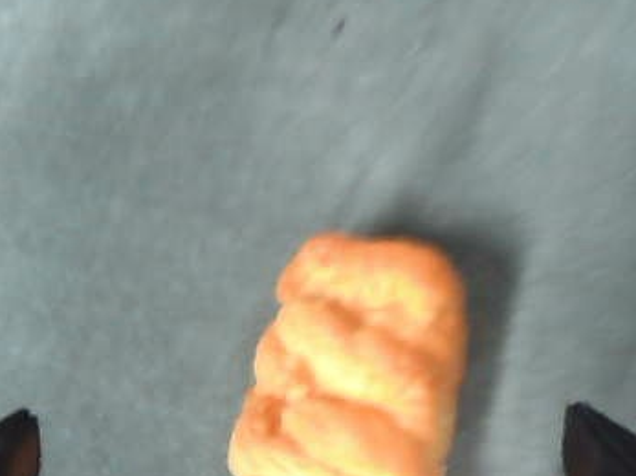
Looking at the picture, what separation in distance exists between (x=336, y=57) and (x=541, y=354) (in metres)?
0.123

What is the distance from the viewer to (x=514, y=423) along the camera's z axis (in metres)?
0.235

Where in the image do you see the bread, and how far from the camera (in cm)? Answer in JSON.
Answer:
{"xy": [347, 431], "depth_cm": 20.6}

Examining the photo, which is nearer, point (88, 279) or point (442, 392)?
point (442, 392)

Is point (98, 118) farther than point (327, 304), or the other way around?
point (98, 118)

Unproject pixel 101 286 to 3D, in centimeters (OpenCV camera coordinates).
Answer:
(-7.9, 1.8, 29.9)

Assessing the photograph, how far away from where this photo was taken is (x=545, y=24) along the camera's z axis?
263 mm

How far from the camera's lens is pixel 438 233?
25.8 cm

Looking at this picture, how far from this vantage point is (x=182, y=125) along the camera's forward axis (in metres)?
0.304

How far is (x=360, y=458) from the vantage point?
8.02 inches

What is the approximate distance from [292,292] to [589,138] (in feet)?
0.329

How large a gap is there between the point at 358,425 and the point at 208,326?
0.290ft

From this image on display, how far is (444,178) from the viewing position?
0.262 m

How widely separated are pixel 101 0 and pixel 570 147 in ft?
0.647

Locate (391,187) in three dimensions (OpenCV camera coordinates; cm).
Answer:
(2.4, -1.6, 26.8)

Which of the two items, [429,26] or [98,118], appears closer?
[429,26]

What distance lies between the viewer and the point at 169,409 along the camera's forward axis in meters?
0.276

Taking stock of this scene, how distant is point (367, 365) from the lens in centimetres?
21.2
